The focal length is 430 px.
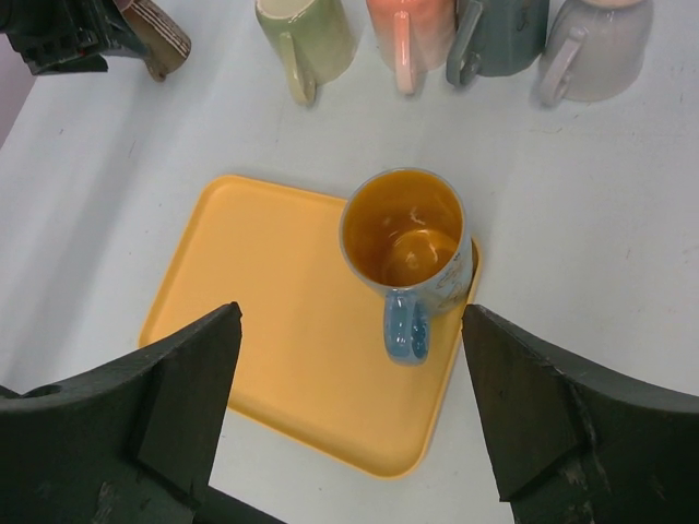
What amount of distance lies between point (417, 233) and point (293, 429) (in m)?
0.208

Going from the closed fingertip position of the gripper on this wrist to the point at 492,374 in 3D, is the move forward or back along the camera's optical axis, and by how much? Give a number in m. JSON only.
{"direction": "back", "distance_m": 0.031}

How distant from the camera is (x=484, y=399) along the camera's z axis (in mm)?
126

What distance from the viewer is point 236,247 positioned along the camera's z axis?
0.452 meters

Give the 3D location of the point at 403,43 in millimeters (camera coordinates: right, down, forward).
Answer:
(45, -204, 390)

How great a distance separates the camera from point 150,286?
1.551 ft

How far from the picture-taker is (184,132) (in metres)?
0.523

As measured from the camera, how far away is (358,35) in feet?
1.603

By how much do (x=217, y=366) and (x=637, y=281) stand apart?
339 mm

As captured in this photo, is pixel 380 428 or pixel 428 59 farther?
pixel 428 59

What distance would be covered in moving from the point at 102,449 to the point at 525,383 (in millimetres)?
84

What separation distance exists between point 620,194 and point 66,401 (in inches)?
15.94

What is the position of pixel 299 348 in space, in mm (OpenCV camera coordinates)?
(-51, 78, 399)

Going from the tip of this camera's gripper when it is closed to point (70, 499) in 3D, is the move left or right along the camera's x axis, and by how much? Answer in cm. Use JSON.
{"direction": "left", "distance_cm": 4.2}

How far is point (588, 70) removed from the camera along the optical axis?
14.04 inches

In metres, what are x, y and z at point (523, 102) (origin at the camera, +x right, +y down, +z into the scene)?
(0.162, -0.157, 0.406)

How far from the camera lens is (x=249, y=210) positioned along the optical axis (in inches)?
18.11

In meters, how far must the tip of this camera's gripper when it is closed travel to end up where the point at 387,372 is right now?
0.235

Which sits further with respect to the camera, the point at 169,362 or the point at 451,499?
the point at 451,499

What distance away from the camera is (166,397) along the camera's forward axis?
0.300 ft

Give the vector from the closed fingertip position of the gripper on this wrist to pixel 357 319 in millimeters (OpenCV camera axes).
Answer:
(4, 32, 242)

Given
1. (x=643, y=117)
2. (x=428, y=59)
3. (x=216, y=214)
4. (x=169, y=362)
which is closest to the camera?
(x=169, y=362)

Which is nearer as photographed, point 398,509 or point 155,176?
point 398,509

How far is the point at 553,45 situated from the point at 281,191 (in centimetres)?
28.8

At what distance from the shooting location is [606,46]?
0.337 m

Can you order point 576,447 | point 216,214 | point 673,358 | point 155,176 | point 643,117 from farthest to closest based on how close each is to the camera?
point 155,176 > point 216,214 > point 643,117 > point 673,358 > point 576,447

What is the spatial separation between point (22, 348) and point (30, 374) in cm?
3.7
